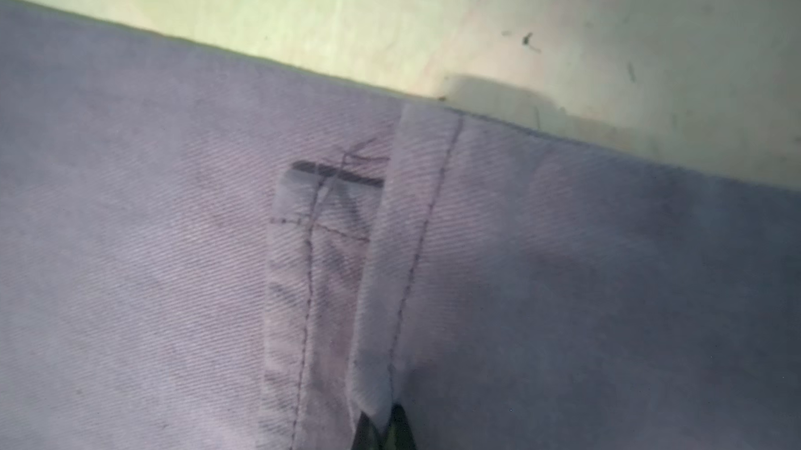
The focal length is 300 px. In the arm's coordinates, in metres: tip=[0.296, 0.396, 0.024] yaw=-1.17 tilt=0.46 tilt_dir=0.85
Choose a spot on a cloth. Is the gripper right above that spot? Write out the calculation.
Cloth: pixel (130, 294)
Where the gripper would land: (375, 419)
Offset right in the image ≈ -0.084 m
Offset up in the image ≈ 0.036 m
Image right, in the arm's axes = (cos(yaw), sin(yaw)) = (cos(-1.17), sin(-1.17)) = (0.390, -0.921)
Image up, in the arm's axes = (-sin(yaw), cos(yaw)) = (0.921, 0.390)
Move = offset right × image right + offset up × image up = -0.084 × (0.390, -0.921) + 0.036 × (0.921, 0.390) = (0.000, 0.091) m
New position = tip + move = (0.296, 0.396) + (0.000, 0.091) = (0.296, 0.487) m
Distance to move = √(0.000² + 0.091²) = 0.091 m
Lined up (within 0.02 m)? 0.091 ≥ 0.02, so no
